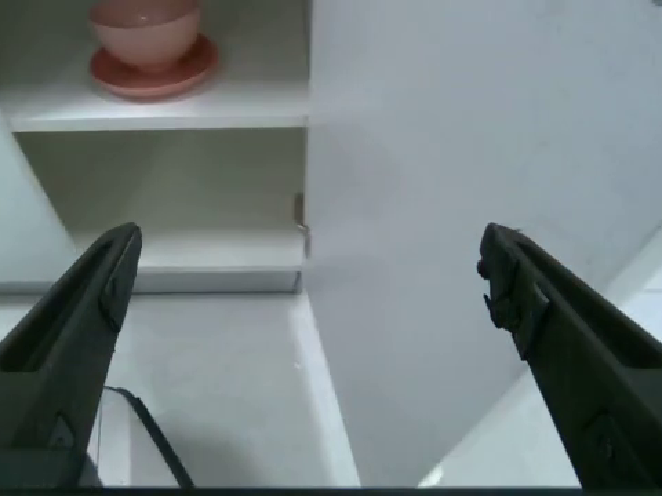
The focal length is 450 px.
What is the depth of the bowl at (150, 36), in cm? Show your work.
Actual span ≈ 11.8 cm
Edges: (98, 36), (196, 36)
Span in pixels = 196 - 98 = 98 px
Depth = focal length × actual span / span in pixels = 450 × 11.8 / 98 = 54.2 cm
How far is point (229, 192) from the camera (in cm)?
80.7
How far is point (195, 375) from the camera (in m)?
0.746
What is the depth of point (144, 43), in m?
0.535
